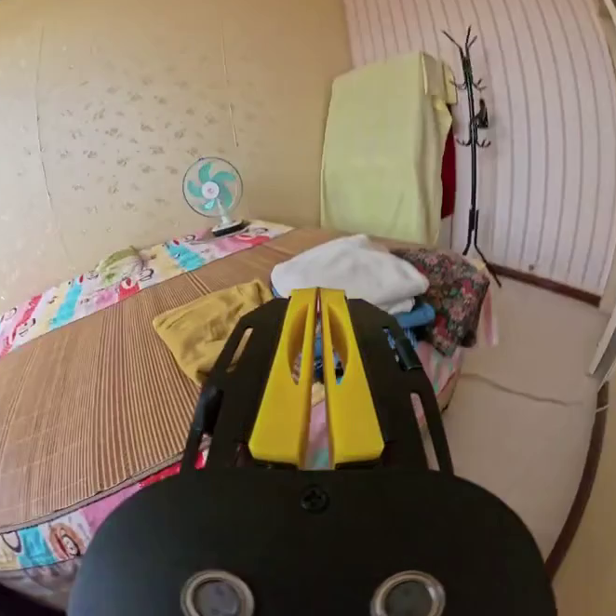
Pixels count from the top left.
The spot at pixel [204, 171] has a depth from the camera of 1.32 m.
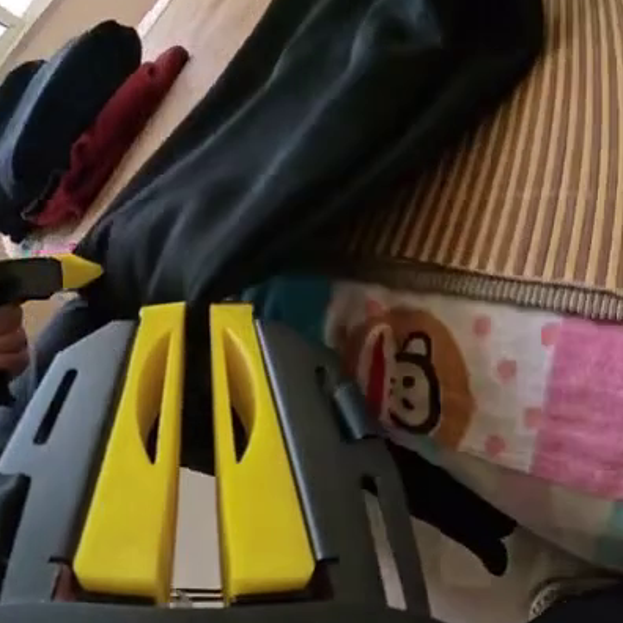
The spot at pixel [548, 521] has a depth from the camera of 0.16 m.
